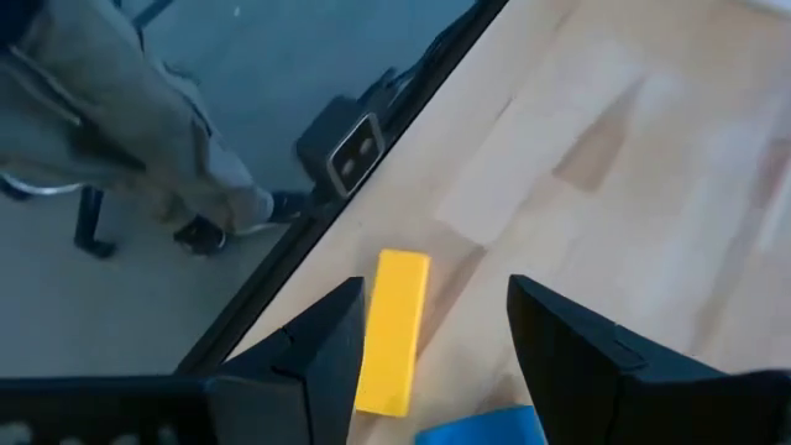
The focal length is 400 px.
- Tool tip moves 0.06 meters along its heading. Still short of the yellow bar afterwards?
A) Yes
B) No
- A
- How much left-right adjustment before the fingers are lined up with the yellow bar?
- Left: 0.017 meters.
